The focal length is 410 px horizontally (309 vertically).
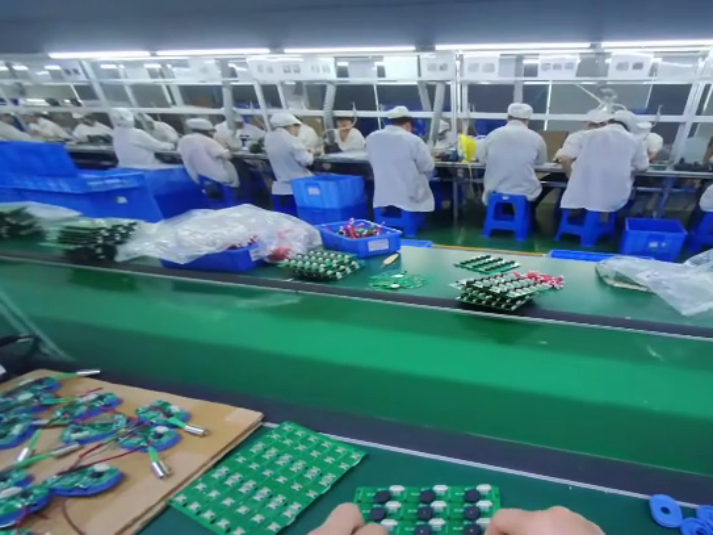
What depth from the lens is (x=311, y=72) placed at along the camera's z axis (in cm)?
415.8

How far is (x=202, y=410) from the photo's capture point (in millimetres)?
459

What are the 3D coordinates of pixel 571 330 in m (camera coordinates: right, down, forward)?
(0.394, 0.147, 0.681)

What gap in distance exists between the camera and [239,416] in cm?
43.9

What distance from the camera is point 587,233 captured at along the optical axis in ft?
10.170

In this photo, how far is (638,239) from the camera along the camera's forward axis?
2527 mm

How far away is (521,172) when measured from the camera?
3.084m

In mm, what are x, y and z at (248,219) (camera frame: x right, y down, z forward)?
(-195, -117, 959)

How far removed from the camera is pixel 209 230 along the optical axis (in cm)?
94.7

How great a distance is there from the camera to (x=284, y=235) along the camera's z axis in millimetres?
1054

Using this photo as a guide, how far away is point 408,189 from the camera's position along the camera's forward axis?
3584 mm
